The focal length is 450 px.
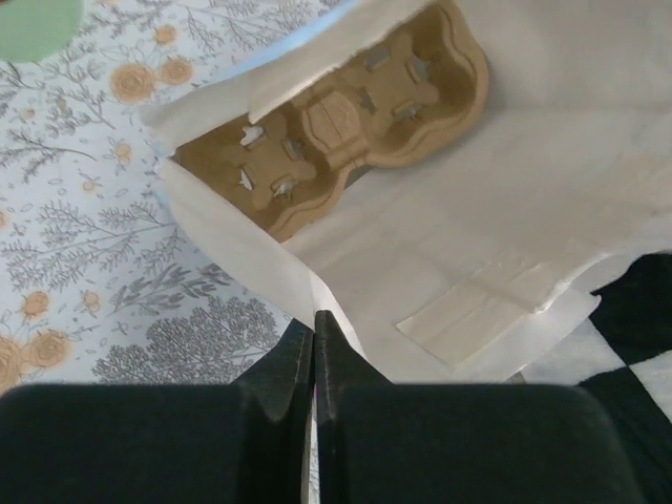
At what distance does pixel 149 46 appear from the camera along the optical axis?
16.22 inches

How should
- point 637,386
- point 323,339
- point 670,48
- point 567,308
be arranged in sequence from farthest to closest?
point 637,386, point 670,48, point 567,308, point 323,339

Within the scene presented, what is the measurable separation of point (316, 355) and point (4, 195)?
39.5cm

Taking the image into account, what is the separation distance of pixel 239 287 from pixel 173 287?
0.055 metres

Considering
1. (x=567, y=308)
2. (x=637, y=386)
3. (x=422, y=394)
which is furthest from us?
(x=637, y=386)

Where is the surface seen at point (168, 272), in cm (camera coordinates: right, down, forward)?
(-14.0, 1.7, 37.4)

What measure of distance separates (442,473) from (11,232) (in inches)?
17.40

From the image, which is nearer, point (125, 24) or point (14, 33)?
point (14, 33)

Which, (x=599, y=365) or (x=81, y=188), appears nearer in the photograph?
(x=599, y=365)

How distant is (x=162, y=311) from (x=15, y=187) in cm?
16.9

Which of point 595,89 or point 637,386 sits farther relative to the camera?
point 637,386

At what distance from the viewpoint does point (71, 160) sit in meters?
0.386

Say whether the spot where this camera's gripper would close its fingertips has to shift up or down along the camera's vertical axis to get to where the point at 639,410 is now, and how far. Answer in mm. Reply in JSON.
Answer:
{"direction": "down", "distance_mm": 79}

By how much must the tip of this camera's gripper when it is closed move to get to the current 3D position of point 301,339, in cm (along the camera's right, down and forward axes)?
(-0.2, 0.1, -3.7)

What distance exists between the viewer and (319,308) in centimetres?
13.8

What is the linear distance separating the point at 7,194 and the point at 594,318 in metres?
0.469

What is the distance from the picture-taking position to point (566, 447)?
3.2cm

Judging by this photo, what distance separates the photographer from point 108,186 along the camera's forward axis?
0.384m

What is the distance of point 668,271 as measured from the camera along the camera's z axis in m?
0.288

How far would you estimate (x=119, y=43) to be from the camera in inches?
16.15

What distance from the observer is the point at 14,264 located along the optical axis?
1.198 feet

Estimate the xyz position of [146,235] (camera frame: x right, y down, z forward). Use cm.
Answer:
(-16.1, -1.4, 37.8)

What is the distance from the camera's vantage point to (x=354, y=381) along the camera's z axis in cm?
8.6

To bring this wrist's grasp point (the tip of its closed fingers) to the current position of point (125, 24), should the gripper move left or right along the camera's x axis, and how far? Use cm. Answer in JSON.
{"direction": "left", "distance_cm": 19.0}

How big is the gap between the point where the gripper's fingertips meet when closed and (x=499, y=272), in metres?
0.088

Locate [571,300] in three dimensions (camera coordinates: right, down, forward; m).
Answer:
(0.091, 0.019, 0.176)

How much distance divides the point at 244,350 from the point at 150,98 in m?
0.240
